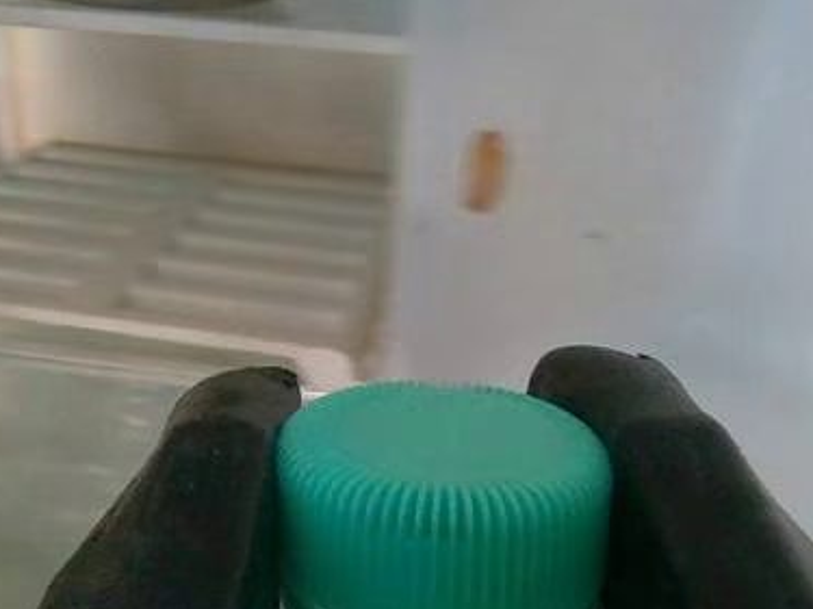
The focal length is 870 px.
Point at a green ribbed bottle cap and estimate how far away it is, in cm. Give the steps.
Location: (445, 506)
Endpoints: (281, 528), (604, 549)
Size in pixels = √((604 - 281)² + (549 - 528)²) = 324 px
Real size ≈ 2.7 cm
Depth = focal length × real size / size in pixels = 870 × 2.7 / 324 = 7.2 cm
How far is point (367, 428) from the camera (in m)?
0.08
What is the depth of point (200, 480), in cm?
7.0
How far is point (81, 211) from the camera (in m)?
0.59
